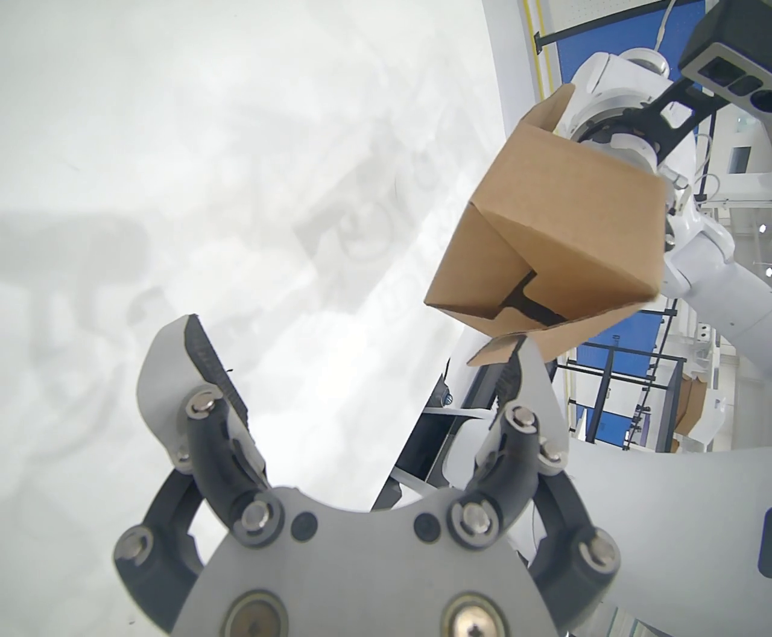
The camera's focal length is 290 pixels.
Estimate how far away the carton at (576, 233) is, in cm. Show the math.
Actual span: about 7.9 cm
Edge pixels: (479, 184), (662, 277)
Apparent span = sqrt((662 - 479)^2 + (277 - 184)^2) = 205 px
Depth = focal length * actual span / apparent span = 290 * 7.9 / 205 = 11.2 cm
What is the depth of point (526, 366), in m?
0.104
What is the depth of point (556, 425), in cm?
8.7
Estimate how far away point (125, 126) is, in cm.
14.9
